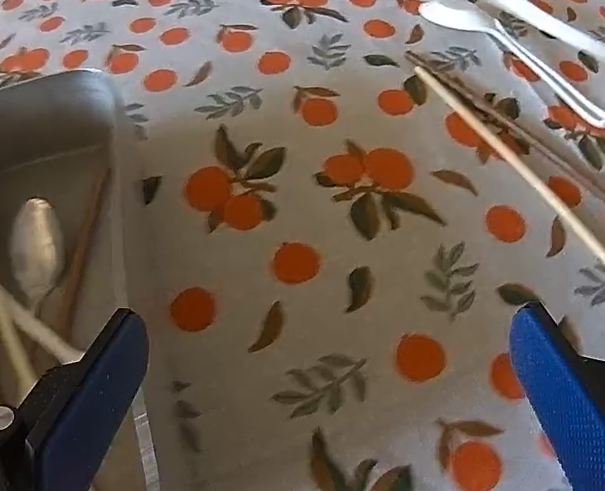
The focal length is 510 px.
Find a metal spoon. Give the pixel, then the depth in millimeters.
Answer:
(37, 245), 211 millimeters

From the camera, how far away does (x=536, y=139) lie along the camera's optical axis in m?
0.256

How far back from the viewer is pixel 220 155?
25.9cm

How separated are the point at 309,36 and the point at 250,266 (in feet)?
0.549

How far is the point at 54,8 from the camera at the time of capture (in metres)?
0.345

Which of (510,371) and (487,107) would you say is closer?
(510,371)

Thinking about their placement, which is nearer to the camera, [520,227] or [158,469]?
[158,469]

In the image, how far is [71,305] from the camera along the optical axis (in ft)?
0.705

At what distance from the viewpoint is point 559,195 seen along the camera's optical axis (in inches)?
9.40

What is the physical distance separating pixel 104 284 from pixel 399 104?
18.2cm

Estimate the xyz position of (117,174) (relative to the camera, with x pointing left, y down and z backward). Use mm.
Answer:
(71, -26, -185)

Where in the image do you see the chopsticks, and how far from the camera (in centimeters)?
[530, 182], 24.2 centimeters

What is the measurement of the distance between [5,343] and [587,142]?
323 mm

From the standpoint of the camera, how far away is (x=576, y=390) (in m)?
0.083

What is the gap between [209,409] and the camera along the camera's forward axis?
0.634ft

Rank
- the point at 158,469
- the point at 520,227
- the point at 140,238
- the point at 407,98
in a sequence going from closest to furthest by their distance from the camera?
the point at 158,469, the point at 140,238, the point at 520,227, the point at 407,98

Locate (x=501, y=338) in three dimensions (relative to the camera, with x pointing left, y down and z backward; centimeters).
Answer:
(-8.4, 4.1, -20.3)

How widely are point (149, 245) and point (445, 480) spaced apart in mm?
161

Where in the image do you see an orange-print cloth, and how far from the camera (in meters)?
(297, 43), 0.305 meters

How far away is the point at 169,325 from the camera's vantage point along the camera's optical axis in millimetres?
212
